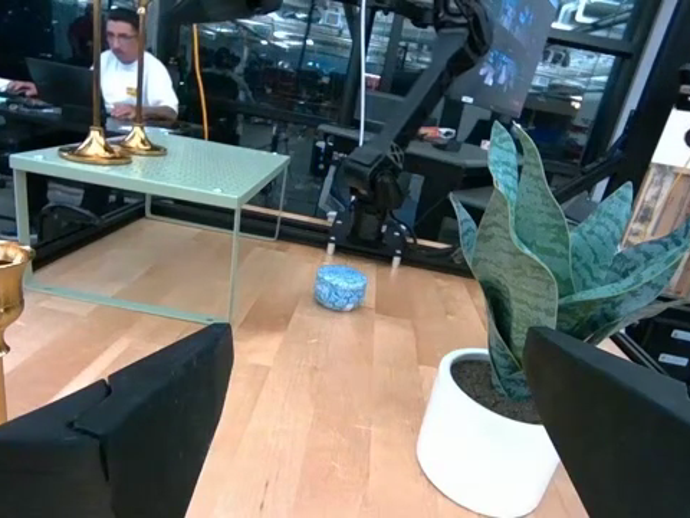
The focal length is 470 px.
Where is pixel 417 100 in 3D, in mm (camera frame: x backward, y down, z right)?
(-722, -245, 111)

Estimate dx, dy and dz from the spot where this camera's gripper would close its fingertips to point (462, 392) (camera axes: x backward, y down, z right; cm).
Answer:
(-19.1, 6.6, 6.8)

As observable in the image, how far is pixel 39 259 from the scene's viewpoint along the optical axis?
51.8cm

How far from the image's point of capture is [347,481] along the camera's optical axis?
31.2cm

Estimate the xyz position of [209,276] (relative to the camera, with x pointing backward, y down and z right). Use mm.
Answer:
(-579, 23, -171)

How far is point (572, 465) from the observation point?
89mm

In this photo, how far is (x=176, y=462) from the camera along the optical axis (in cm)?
7.8

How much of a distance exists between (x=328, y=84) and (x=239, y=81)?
675mm

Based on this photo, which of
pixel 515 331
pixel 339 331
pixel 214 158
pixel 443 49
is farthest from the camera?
pixel 443 49

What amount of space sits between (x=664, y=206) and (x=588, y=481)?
12.451 ft

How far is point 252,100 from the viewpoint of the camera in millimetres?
3541

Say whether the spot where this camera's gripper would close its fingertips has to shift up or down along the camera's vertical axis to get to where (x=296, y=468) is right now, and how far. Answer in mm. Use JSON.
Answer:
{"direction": "down", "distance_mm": 123}

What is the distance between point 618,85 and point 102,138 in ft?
12.766

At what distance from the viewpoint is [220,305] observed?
1.676ft

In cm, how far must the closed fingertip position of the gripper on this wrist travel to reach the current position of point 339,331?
40.4

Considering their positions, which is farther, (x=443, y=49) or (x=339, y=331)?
(x=443, y=49)

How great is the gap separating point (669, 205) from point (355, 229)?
3282 mm

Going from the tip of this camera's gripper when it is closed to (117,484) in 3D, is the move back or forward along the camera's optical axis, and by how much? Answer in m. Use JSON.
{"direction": "back", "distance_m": 0.048}

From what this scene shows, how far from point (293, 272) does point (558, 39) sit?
3.585 meters

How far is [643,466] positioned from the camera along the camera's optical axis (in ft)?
0.234

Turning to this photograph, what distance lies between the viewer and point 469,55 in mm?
722

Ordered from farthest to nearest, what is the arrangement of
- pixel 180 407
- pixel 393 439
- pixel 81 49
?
pixel 81 49, pixel 393 439, pixel 180 407

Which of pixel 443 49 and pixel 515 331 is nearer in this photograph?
pixel 515 331

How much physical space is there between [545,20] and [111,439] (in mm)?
1677

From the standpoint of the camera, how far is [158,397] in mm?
71

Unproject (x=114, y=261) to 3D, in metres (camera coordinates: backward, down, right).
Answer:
(-0.567, 0.003, -0.286)

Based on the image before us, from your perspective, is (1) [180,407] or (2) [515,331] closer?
(1) [180,407]
